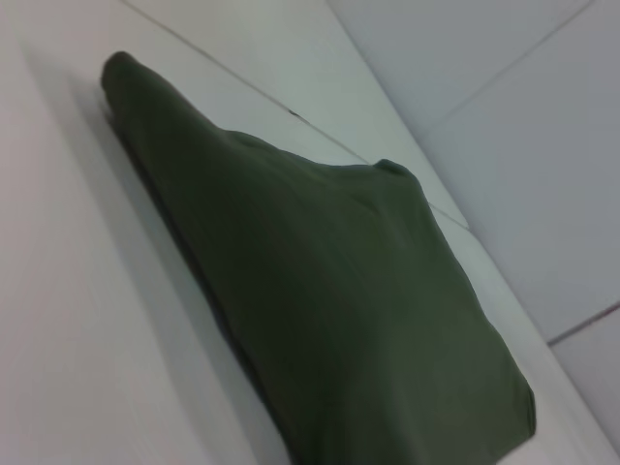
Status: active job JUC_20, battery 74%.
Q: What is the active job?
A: The active job is JUC_20.
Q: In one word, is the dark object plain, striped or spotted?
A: Plain
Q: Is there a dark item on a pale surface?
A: Yes, there is.
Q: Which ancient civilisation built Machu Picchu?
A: The Inca civilisation built Machu Picchu.
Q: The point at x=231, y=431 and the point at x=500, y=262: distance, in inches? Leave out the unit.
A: 29.0
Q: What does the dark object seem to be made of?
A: It seems to be made of soft fabric.
